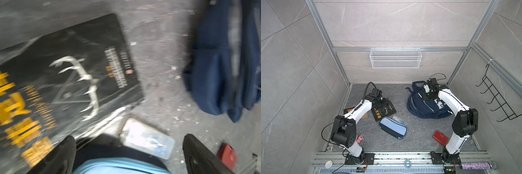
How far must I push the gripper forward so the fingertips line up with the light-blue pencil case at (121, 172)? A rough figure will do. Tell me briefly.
Roughly 0.05 m.
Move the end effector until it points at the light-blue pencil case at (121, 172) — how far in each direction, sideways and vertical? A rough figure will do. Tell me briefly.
Adjust 0.01 m left and 0.12 m down.
